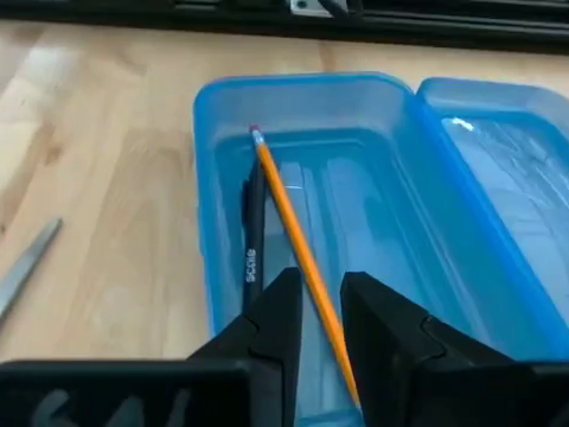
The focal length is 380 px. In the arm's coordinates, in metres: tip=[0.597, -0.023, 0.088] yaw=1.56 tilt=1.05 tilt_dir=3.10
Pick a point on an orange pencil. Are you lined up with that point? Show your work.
Orange pencil: pixel (331, 324)
Spot straight below the gripper: (296, 370)
Error right in the image ≈ 0.016 m
Error up in the image ≈ 0.020 m
Image right, in the arm's axes = (cos(yaw), sin(yaw)) = (cos(1.56), sin(1.56)) = (0.011, 1.000)
Image up, in the arm's axes = (-sin(yaw), cos(yaw)) = (-1.000, 0.011)
Move = error right × image right + error up × image up = 0.016 × (0.011, 1.000) + 0.020 × (-1.000, 0.011) = (-0.020, 0.016) m
Target = tip + move = (0.597, -0.023) + (-0.020, 0.016) = (0.577, -0.007) m
Distance to move = √((-0.020)² + 0.016²) = 0.026 m
Lined up (within 0.02 m)? 0.026 ≥ 0.02, so no
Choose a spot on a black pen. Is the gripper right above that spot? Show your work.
Black pen: pixel (254, 187)
Spot straight below the gripper: (296, 370)
Error right in the image ≈ -0.025 m
Error up in the image ≈ 0.099 m
Image right, in the arm's axes = (cos(yaw), sin(yaw)) = (cos(1.56), sin(1.56)) = (0.011, 1.000)
Image up, in the arm's axes = (-sin(yaw), cos(yaw)) = (-1.000, 0.011)
Move = error right × image right + error up × image up = -0.025 × (0.011, 1.000) + 0.099 × (-1.000, 0.011) = (-0.099, -0.024) m
Target = tip + move = (0.597, -0.023) + (-0.099, -0.024) = (0.498, -0.047) m
Distance to move = √((-0.099)² + (-0.024)²) = 0.102 m
Lined up (within 0.02 m)? 0.102 ≥ 0.02, so no
